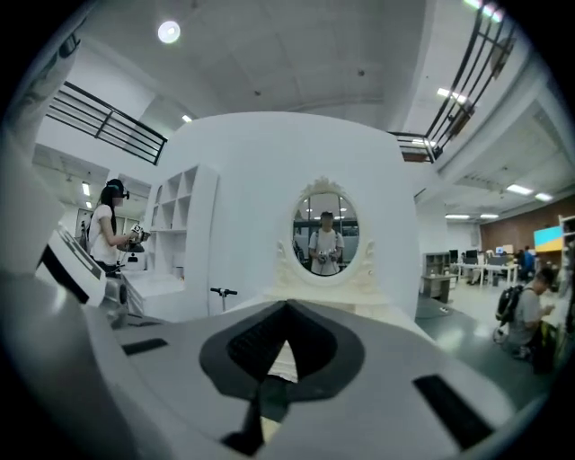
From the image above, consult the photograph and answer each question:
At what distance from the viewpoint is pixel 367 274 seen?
0.711m

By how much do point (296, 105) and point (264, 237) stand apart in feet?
14.785

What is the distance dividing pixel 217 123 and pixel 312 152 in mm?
1721

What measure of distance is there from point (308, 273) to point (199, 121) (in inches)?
121.09

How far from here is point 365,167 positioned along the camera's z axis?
83.1cm

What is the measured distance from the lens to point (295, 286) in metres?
0.834

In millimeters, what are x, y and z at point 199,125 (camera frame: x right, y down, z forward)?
(-1631, -1908, 1775)

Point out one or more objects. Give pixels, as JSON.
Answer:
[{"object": "mirror", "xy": [325, 235]}]

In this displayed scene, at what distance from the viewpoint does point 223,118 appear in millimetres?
1588

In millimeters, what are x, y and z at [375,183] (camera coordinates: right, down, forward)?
(569, -321, 790)

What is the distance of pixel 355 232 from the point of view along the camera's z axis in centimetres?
81.4

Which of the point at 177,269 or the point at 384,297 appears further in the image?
the point at 177,269

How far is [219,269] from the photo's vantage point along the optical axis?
1.075m

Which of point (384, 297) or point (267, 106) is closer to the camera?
point (384, 297)

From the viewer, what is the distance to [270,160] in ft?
3.647

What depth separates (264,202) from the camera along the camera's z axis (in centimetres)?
105.1

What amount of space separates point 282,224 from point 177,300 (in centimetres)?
103.4

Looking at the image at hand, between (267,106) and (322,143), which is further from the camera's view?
(267,106)
